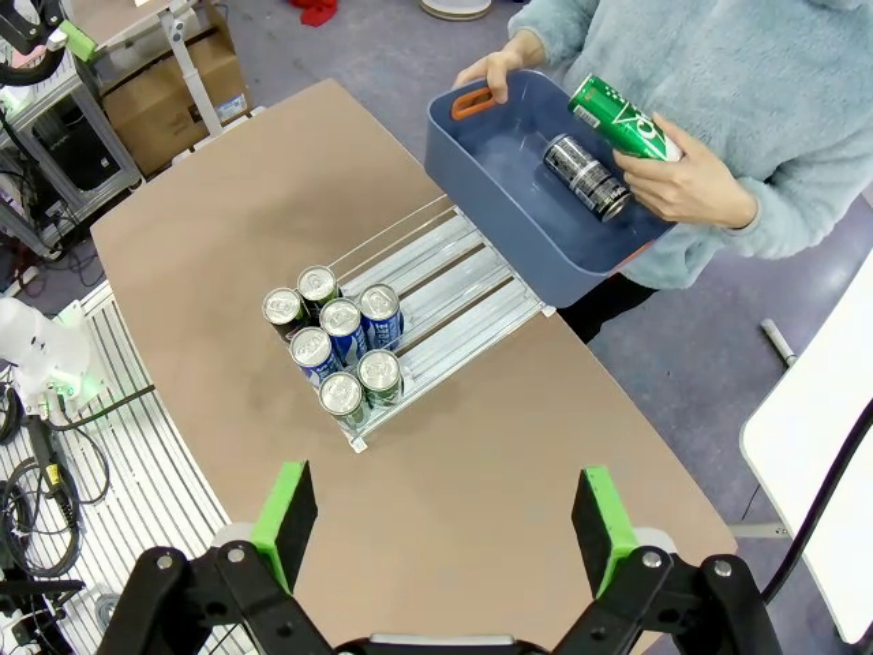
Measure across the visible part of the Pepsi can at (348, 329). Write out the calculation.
Physical size ≈ 4.3 cm
Endpoints: (330, 339), (360, 323)
Size in pixels = √((360 - 330)² + (339 - 323)²) = 34 px
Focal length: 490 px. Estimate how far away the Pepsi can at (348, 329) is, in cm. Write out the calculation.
Depth = focal length × physical size / size in pixels = 490 × 4.3 / 34 = 62.0 cm
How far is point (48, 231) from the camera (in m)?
1.609
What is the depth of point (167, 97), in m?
1.591
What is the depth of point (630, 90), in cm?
56.5
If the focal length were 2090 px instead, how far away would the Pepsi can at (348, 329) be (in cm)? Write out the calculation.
Depth = focal length × physical size / size in pixels = 2090 × 4.3 / 34 = 264.3 cm
